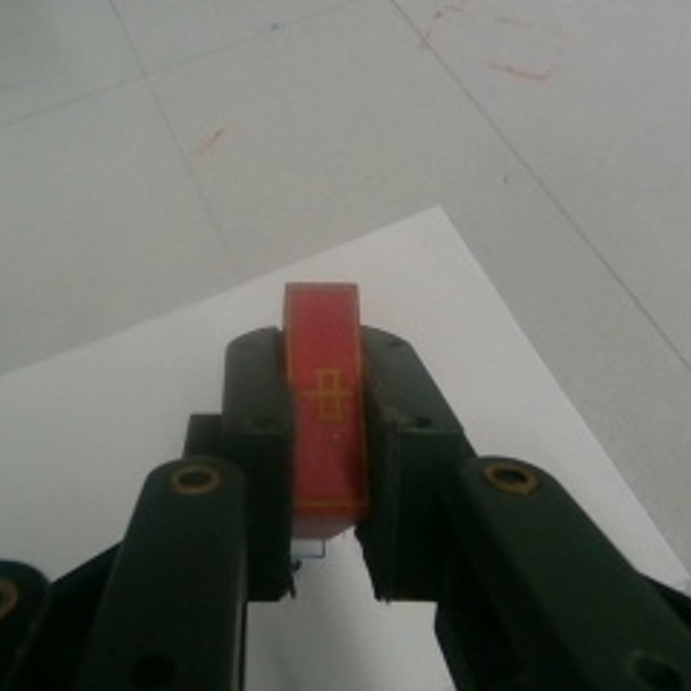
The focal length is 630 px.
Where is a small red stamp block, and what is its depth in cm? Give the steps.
Location: (326, 395)
Edges: (320, 282), (331, 538)
Size in the image = √((331 - 320)² + (538 - 282)²) = 256 px
True size ≈ 3.8 cm
Depth = focal length · true size / size in the image = 630 · 3.8 / 256 = 9.4 cm
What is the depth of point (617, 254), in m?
0.167
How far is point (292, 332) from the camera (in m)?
0.094
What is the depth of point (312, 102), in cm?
20.3
